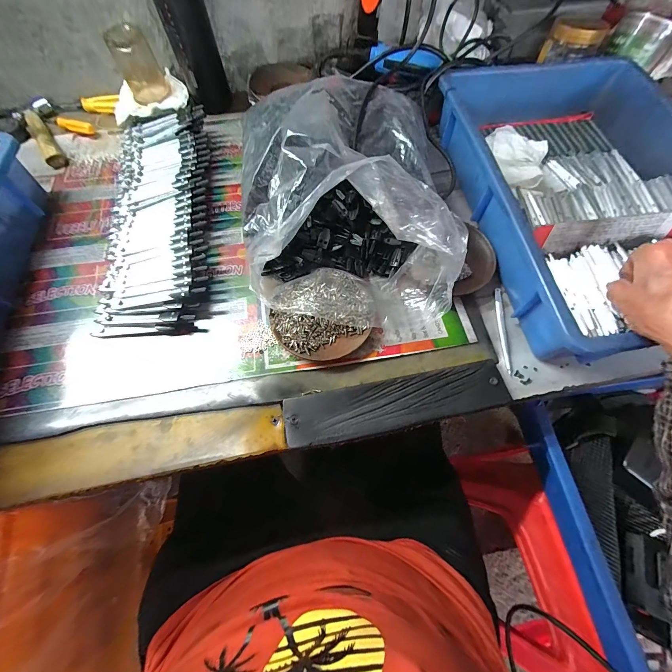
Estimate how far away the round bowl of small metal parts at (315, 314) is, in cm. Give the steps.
Endpoints: (269, 314), (375, 314)
Actual span ≈ 11.8 cm
Span in the image = 375 - 269 = 106 px
Focal length ≈ 300 px
Distance = focal length × actual span / span in the image = 300 × 11.8 / 106 = 33.4 cm
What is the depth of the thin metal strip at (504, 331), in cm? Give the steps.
Endpoints: (496, 288), (508, 374)
Actual span ≈ 10.0 cm
Span in the image = √((508 - 496)² + (374 - 288)²) = 87 px
Distance = focal length × actual span / span in the image = 300 × 10.0 / 87 = 34.5 cm
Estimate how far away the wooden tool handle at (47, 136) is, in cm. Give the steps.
Endpoints: (26, 109), (62, 168)
Actual span ≈ 10.8 cm
Span in the image = √((62 - 26)² + (168 - 109)²) = 69 px
Distance = focal length × actual span / span in the image = 300 × 10.8 / 69 = 47.0 cm
